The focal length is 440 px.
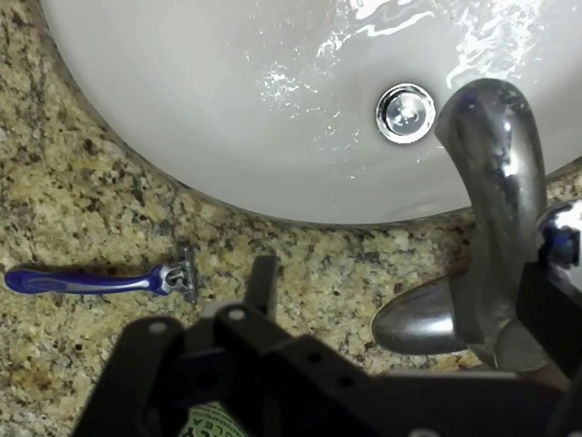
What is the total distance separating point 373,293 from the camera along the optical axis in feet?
0.929

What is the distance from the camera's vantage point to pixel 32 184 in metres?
0.282

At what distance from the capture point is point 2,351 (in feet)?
1.049

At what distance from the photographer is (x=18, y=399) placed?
0.331 m

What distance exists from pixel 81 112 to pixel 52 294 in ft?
0.400

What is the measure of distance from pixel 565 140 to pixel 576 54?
0.049 meters

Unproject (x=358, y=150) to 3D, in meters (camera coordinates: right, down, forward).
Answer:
(0.042, -0.042, 0.275)

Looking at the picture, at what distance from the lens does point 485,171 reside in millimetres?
189

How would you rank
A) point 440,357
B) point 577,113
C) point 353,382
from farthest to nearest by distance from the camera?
1. point 440,357
2. point 577,113
3. point 353,382

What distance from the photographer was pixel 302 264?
0.280 metres

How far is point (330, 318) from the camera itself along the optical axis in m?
0.291

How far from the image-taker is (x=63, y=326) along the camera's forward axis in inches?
12.17

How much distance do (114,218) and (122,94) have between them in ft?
0.248

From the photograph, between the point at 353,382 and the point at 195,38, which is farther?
the point at 195,38

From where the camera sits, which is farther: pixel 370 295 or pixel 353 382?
pixel 370 295

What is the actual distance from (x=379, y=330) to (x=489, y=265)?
0.097 m

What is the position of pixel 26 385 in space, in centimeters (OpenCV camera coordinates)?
(-18.6, 11.8, 32.6)

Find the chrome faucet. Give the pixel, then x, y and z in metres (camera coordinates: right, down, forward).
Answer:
[498,175], at (0.090, -0.019, 0.187)
